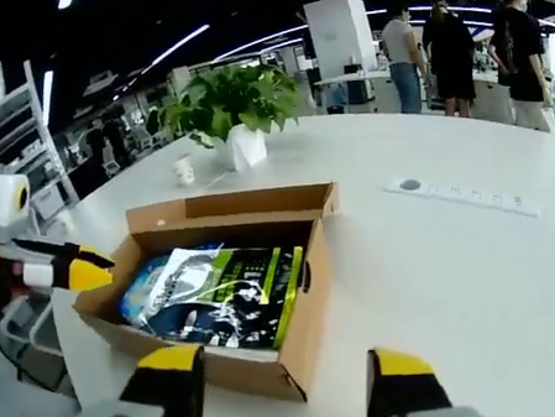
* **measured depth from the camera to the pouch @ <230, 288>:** 0.23 m
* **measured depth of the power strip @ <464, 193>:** 0.37 m
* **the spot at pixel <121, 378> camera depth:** 0.23 m
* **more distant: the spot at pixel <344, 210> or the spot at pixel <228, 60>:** the spot at pixel <228, 60>
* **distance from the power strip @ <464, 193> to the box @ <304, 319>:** 0.37 m
